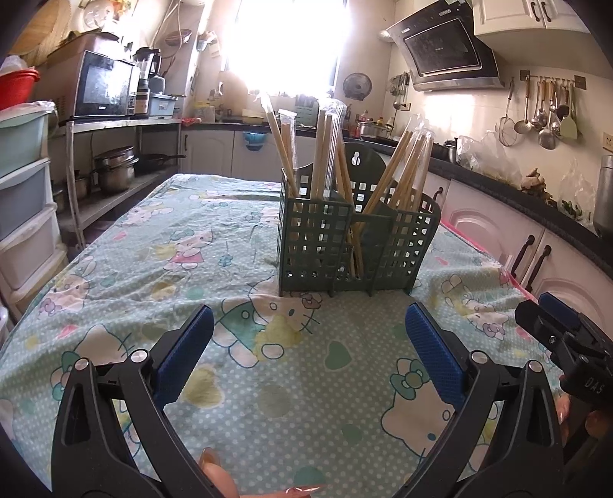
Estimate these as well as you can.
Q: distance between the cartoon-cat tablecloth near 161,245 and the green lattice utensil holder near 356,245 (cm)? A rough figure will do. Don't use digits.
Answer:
twenty-six centimetres
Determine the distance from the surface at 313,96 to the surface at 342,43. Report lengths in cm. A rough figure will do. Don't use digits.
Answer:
seventy-one centimetres
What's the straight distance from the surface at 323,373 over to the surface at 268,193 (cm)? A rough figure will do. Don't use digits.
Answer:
forty-seven centimetres
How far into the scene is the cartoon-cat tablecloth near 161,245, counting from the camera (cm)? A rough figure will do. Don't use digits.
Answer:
twenty-nine centimetres
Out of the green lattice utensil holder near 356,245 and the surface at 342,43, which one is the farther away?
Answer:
the surface at 342,43
